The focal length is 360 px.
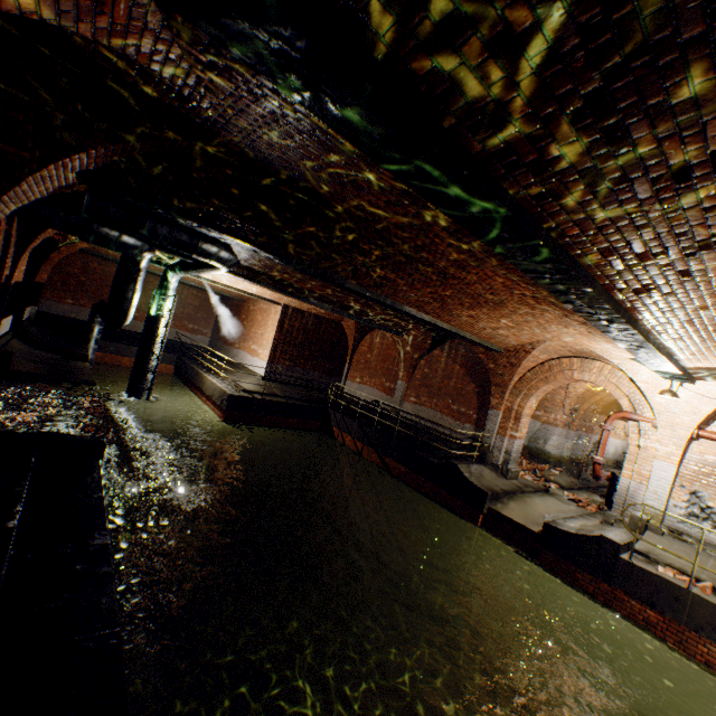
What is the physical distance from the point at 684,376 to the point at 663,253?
6.28 m

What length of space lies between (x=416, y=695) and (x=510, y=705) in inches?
91.2

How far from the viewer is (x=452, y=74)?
2025 millimetres

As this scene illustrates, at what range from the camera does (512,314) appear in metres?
8.63

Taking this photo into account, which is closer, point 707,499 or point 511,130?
point 511,130

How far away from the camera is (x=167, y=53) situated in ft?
8.65

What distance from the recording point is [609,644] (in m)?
8.03

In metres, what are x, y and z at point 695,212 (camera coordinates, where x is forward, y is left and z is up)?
(2.89, -2.72, 1.18)

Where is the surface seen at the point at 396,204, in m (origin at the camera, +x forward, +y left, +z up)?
(4.18, -0.45, 1.80)

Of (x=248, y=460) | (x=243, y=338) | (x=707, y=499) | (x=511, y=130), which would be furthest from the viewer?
(x=243, y=338)

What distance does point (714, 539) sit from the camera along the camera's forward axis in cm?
867

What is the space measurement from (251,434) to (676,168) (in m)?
15.5

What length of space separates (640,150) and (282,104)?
8.44 feet

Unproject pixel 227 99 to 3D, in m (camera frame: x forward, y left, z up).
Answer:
(3.14, 1.14, 2.27)

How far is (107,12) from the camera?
2.15m

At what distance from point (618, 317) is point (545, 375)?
8092mm

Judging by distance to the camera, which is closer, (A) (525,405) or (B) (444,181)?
(B) (444,181)

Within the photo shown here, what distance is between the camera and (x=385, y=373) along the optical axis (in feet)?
60.8

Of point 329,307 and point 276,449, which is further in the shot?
point 276,449

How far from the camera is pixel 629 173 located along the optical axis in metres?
2.59

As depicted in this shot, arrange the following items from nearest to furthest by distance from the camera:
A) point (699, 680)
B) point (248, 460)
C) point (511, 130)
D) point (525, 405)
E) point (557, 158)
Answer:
1. point (511, 130)
2. point (557, 158)
3. point (699, 680)
4. point (525, 405)
5. point (248, 460)

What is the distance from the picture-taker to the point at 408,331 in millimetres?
15906

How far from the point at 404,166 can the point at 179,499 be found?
15919 mm
